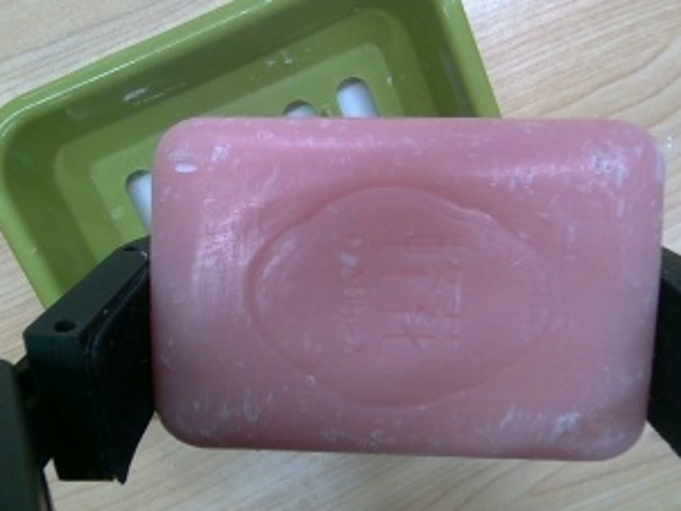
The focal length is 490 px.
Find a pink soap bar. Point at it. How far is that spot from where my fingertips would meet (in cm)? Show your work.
Where the fingertips would meet: at (376, 260), depth ≈ 11.2 cm
Pink soap bar: at (408, 261), depth ≈ 6.9 cm
Ahead = object depth − fingertip depth = 6.9 − 11.2 = -4.3 cm
Right of the fingertips ≈ 0.1 cm
Down from the fingertips ≈ -0.1 cm
Straight-line distance = √(ahead² + right² + down²) = √((-4.3)² + 0.1² + (-0.1)²) = 4.3 cm
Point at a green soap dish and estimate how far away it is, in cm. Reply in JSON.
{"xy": [268, 55], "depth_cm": 13.7}
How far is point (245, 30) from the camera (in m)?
0.120
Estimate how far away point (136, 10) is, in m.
0.150
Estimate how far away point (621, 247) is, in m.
0.068
